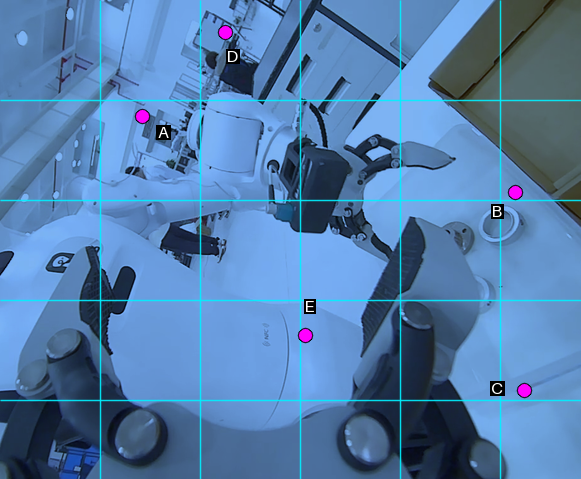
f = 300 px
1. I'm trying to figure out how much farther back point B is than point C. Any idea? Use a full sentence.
Point B is farther from the camera than point C by 7.9 centimetres.
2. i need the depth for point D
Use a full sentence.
Point D lies at roughly 381.2 centimetres from the camera.
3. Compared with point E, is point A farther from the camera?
yes
